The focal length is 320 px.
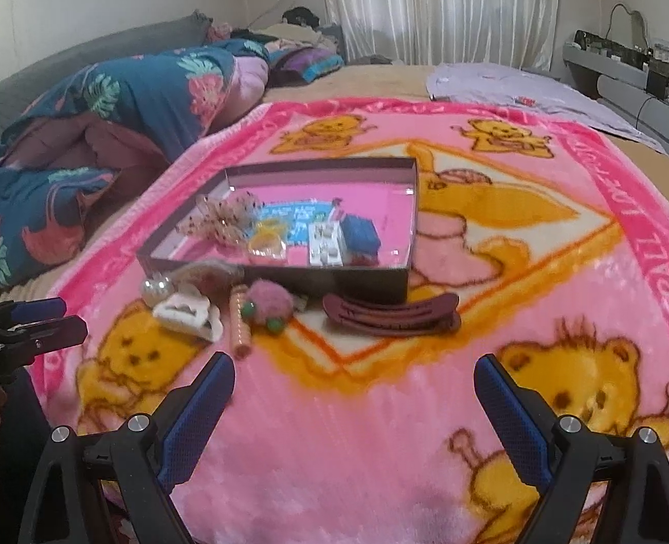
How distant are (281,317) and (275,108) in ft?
2.295

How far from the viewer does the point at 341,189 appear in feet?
1.383

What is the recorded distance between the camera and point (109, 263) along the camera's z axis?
1.276 feet

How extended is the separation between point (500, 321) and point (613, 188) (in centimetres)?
38.3

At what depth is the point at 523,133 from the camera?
53.5 centimetres

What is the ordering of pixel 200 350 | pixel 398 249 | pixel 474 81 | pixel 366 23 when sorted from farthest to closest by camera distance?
pixel 366 23, pixel 474 81, pixel 398 249, pixel 200 350

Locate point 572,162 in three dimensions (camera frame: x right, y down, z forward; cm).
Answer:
(42.5, -20.0, 42.4)

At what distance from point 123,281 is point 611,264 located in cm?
59.2

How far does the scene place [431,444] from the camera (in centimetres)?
17.0

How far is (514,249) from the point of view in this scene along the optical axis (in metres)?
0.291

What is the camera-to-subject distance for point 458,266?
28.8cm

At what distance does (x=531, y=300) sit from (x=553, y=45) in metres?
3.014

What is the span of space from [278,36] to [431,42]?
4.108ft

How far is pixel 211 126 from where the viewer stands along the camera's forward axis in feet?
2.346

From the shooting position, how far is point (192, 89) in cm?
57.4

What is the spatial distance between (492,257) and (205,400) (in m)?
0.287

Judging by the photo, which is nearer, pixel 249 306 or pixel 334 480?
pixel 334 480

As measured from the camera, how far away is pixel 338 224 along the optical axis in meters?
0.334

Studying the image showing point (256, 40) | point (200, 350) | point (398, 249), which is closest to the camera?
point (200, 350)

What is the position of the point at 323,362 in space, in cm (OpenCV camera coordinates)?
(-0.9, 6.6, 22.7)

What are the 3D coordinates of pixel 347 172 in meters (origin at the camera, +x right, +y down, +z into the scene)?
(0.018, -0.140, 0.428)

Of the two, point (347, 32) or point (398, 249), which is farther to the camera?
point (347, 32)

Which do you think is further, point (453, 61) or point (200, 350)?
point (453, 61)
